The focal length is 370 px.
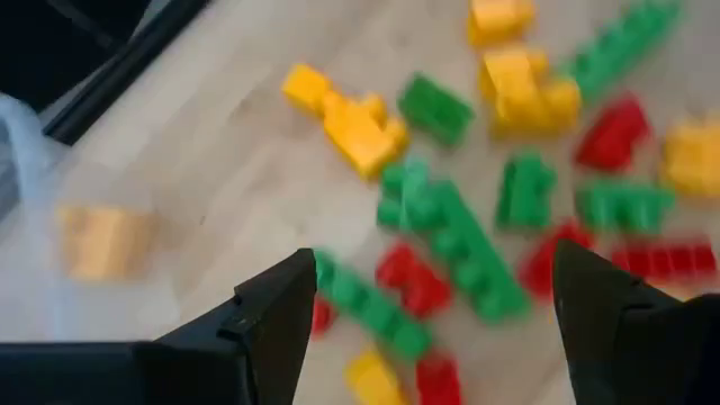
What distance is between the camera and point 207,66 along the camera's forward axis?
1.259ft

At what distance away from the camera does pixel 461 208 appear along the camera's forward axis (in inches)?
11.06

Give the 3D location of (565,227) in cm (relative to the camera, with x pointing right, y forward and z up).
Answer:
(16.6, 29.8, -1.8)

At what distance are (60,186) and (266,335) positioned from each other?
0.27 m

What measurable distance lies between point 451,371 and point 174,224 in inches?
11.16

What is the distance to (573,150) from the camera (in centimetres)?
33.4

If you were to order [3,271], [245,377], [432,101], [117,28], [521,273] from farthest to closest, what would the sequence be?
[117,28], [3,271], [432,101], [521,273], [245,377]

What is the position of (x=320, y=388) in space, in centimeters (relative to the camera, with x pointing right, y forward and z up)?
(-3.7, 31.3, -15.8)

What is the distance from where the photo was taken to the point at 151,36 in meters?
0.38

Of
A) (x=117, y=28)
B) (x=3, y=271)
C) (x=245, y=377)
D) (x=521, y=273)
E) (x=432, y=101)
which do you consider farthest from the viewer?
(x=117, y=28)

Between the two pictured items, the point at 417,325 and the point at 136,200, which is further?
the point at 136,200

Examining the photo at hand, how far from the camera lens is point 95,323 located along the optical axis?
292 mm

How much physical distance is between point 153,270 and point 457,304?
28.5 centimetres

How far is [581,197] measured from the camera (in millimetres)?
311

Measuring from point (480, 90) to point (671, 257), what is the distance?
20.9 cm

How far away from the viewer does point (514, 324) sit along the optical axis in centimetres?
30.9

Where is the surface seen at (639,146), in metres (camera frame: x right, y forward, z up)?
(0.253, 0.329, 0.054)

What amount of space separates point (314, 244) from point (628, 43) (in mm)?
332

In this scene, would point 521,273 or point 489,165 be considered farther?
point 489,165

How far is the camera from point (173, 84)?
38.3cm

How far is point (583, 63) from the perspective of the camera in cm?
33.0

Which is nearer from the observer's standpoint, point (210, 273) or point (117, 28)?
point (210, 273)

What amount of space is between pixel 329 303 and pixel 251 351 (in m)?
0.25
